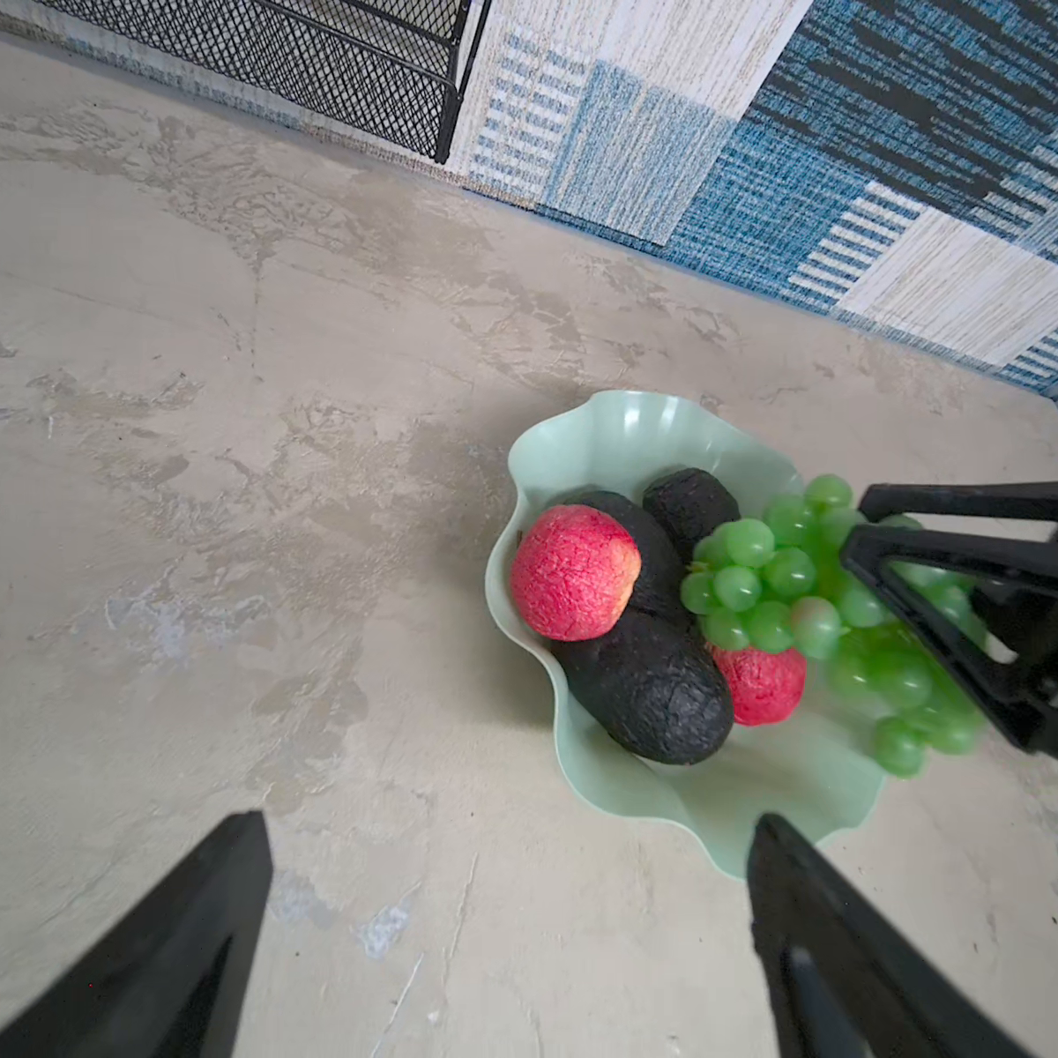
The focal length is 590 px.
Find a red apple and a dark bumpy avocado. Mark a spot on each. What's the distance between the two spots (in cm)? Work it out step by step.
Red apple: pixel (575, 563), depth ≈ 24.2 cm
Dark bumpy avocado: pixel (645, 677), depth ≈ 26.6 cm
Gap in the image plane ≈ 6.1 cm
Depth gap = 26.6 - 24.2 = 2.4 cm
Distance = √(gap in the image plane² + depth gap²) = √(6.1² + 2.4²) = 6.6 cm
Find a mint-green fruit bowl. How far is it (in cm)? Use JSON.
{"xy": [798, 769], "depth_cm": 30.0}
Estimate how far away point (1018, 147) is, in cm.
50.2
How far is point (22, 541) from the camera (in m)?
0.25
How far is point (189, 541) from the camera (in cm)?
27.8
